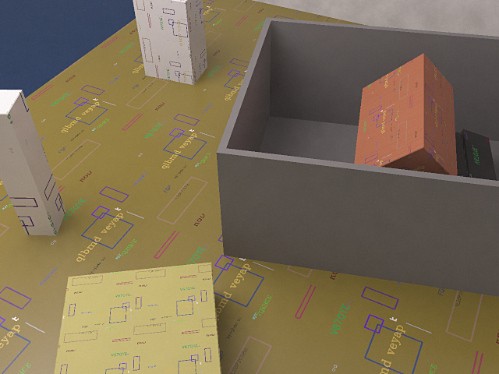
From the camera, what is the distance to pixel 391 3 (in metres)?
1.045

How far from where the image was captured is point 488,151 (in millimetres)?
742

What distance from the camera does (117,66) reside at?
0.995 metres

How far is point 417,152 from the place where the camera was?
56.4 cm

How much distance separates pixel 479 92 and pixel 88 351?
623 mm

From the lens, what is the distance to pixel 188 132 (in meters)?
0.854

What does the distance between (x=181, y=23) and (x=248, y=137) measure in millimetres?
288

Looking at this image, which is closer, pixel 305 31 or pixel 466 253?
pixel 466 253

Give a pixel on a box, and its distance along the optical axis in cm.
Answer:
[408,121], 60.0 cm

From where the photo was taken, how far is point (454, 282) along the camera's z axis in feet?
2.051

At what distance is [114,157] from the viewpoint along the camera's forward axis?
0.813 m

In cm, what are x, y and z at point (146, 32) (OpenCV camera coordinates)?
(-17.2, -26.0, 90.5)

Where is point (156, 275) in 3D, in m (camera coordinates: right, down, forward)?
(-0.101, 0.096, 0.582)

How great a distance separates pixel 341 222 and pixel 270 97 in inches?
12.68

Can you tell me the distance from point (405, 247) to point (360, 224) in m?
0.059

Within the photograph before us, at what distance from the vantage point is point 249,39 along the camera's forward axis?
3.482 feet

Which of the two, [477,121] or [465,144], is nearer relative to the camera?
[465,144]

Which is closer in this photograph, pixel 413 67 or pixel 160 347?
pixel 160 347
